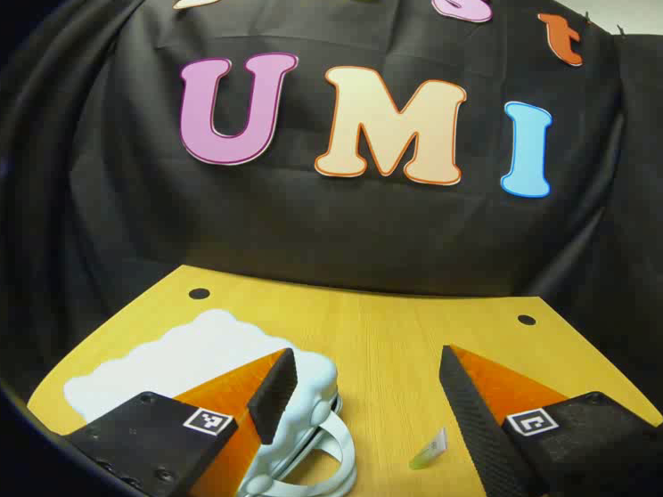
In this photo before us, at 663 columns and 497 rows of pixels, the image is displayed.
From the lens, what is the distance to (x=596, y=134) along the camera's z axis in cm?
52.3

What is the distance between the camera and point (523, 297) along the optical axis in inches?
28.71

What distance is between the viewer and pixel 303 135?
0.605 meters

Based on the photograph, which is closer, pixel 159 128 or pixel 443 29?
pixel 443 29

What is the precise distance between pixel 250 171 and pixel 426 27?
0.618 metres

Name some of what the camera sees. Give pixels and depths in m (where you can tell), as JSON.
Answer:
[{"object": "small skin care tube", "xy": [429, 449]}, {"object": "wooden table", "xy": [389, 335], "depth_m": 0.563}]

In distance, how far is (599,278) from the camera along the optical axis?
60.0 centimetres

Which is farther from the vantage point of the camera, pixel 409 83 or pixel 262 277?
pixel 262 277

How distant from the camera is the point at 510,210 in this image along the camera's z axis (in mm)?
644

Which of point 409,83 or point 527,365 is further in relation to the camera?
point 409,83

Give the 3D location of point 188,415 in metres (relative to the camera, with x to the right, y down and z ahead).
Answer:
(-0.050, 0.062, 0.070)

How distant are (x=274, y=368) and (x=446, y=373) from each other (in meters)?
0.088

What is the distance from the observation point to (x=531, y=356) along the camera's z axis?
456 mm

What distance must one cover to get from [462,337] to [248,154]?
676 mm

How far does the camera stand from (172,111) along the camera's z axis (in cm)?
58.3

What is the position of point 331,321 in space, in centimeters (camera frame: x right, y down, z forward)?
(-0.2, 18.0, 60.6)

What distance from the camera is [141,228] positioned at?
732mm

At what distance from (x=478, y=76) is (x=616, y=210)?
0.638 meters
